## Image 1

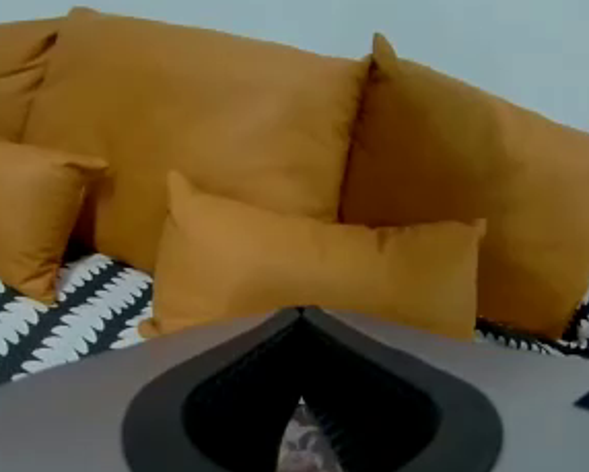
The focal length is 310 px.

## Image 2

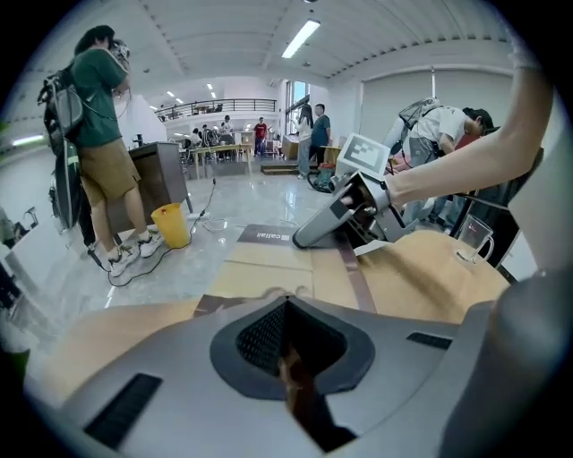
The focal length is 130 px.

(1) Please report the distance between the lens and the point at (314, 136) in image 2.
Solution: 2379 mm
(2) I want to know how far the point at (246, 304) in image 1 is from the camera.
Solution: 281 mm
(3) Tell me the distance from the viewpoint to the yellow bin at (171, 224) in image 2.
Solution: 747 mm
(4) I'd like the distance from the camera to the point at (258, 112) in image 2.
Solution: 4498 mm
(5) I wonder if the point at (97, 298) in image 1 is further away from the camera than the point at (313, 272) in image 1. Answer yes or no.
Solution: yes
